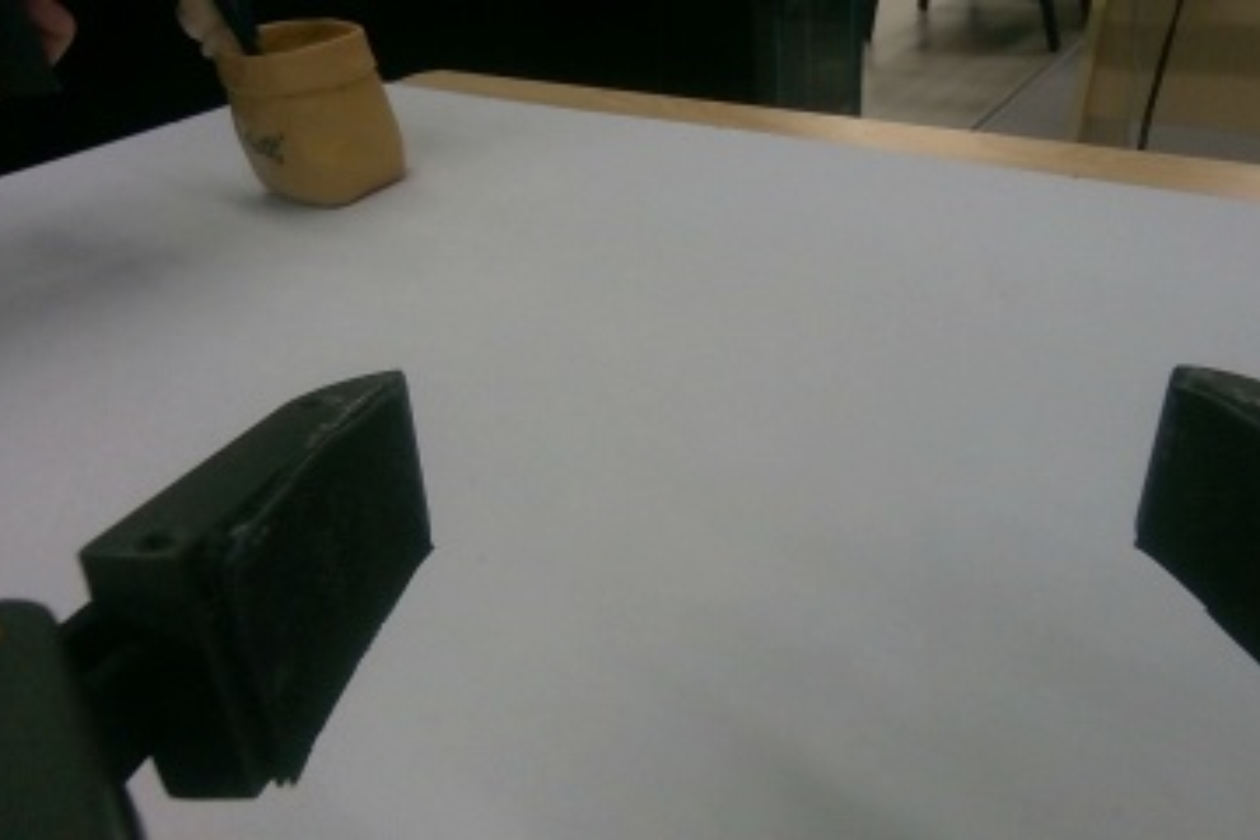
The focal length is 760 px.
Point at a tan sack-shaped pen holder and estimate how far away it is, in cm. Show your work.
Position in the image: (309, 99)
Opposite edges: (239, 138), (381, 87)
Apparent size = √((381 − 239)² + (138 − 87)²) = 151 px
True size ≈ 7.7 cm
Depth = focal length × true size ÷ apparent size = 760 × 7.7 ÷ 151 = 38.8 cm
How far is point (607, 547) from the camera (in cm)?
20.2
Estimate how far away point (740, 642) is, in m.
0.18
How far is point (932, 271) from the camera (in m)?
0.30
